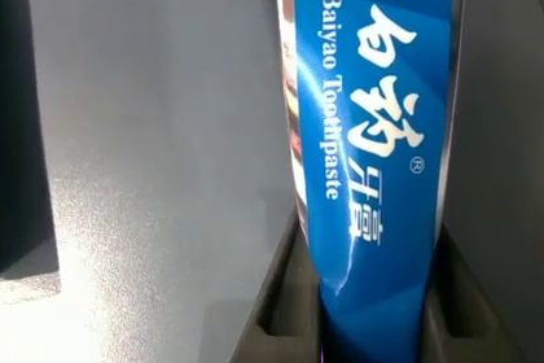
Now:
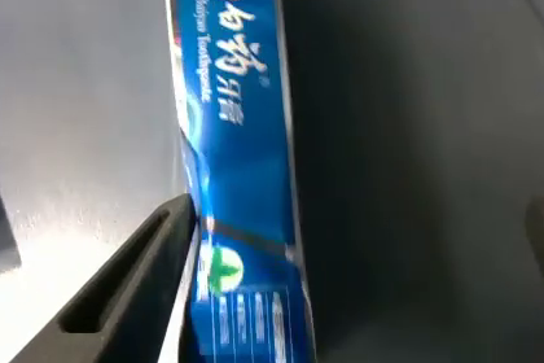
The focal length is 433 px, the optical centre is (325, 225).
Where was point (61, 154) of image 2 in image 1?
[126, 178]
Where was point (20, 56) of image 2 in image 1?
[101, 59]
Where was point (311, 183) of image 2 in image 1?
hidden
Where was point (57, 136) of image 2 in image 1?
[125, 157]
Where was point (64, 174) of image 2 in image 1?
[125, 200]
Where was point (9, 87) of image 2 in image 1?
[83, 91]
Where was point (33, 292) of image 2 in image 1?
[68, 327]
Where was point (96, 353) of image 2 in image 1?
on the gripper
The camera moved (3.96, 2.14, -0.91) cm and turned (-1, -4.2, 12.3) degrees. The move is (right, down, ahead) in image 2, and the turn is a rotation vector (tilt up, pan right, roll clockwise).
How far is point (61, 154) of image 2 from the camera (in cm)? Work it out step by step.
Match in image 1: (126, 178)
Lens distortion: small
With the camera's turn undone = (126, 178) rotated by (1, 4.2, -12.3) degrees = (157, 211)
Shift in x = 157 − 61 = 96 px
Pixels from centre = 157 − 325 = -168 px
Depth = (focal length × move right − pixels from centre × move ahead) ÷ shift = (433 × 3.96 − (-168) × (-0.91)) ÷ 96 = (1714.68 − 152.88) ÷ 96 = 1561.8 ÷ 96 = 16.3 cm
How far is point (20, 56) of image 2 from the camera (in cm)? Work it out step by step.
Match in image 1: (101, 59)
Lens distortion: small
With the camera's turn undone = (101, 59) rotated by (1, 4.2, -12.3) degrees = (109, 103)
Shift in x = 109 − 20 = 89 px
Pixels from centre = 109 − 325 = -216 px
Depth = (focal length × move right − pixels from centre × move ahead) ÷ shift = (433 × 3.96 − (-216) × (-0.91)) ÷ 89 = (1714.68 − 196.56) ÷ 89 = 1518.12 ÷ 89 = 17.1 cm
